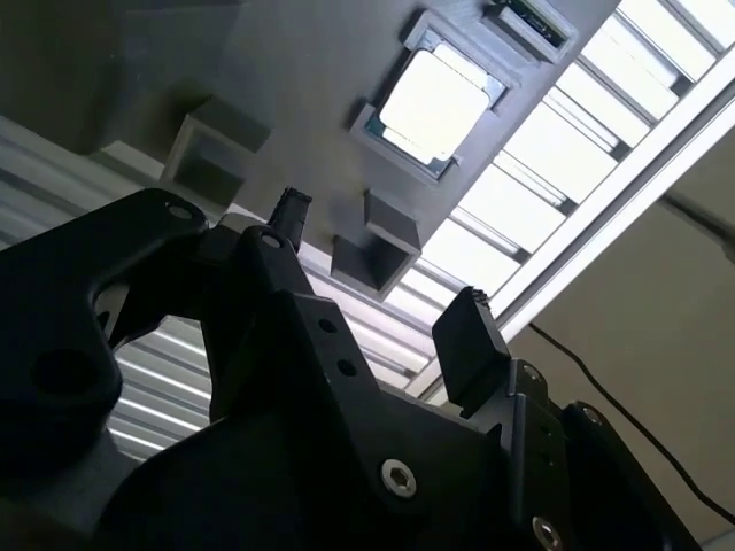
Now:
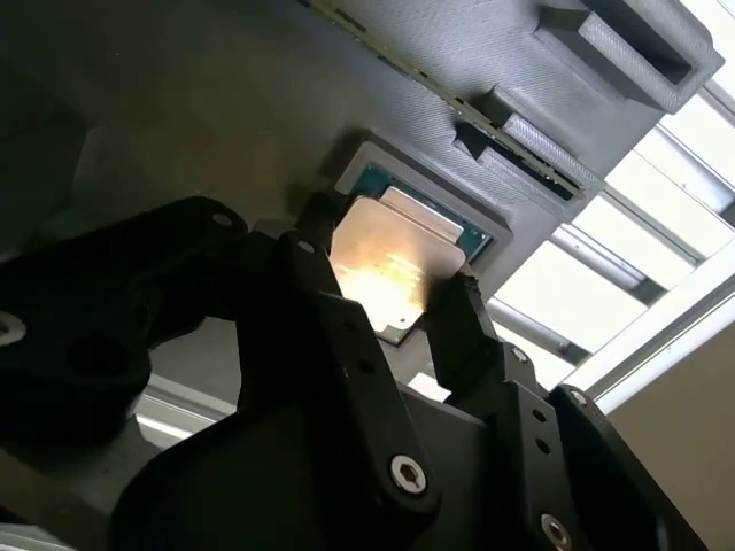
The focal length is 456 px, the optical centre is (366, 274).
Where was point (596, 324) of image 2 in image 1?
[583, 180]
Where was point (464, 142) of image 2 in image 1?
[488, 17]
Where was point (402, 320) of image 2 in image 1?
[443, 153]
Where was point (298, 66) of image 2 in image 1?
out of view
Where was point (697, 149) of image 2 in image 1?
[652, 34]
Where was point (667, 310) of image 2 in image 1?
[636, 170]
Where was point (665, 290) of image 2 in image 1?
[631, 149]
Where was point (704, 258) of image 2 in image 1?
[661, 125]
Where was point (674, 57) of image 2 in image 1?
out of view
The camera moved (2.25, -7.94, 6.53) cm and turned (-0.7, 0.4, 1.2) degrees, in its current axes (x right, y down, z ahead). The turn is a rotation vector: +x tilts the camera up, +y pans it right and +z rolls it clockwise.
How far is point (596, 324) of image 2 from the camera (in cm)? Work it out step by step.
Match in image 1: (583, 180)
Lens distortion: small
With the camera's turn undone = (583, 180) rotated by (0.7, -0.4, -1.2) degrees = (578, 170)
Parallax in y = 170 - 324 = -154 px
Pixels from centre = 170 - 274 = -104 px
Depth = (focal length × move down - pixels from centre × move ahead) / parallax = (456 × (-7.94) - (-104) × 6.53) / (-154) = (-3620.64 - (-679.12)) / (-154) = -2941.52 / (-154) = 19.1 cm
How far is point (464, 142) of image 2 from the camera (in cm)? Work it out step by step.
Match in image 1: (488, 17)
Lens distortion: small
With the camera's turn undone = (488, 17) rotated by (0.7, -0.4, -1.2) degrees = (480, 8)
Parallax in y = 8 - 142 = -134 px
Pixels from centre = 8 - 274 = -266 px
Depth = (focal length × move down - pixels from centre × move ahead) / parallax = (456 × (-7.94) - (-266) × 6.53) / (-134) = (-3620.64 - (-1736.98)) / (-134) = -1883.66 / (-134) = 14.1 cm
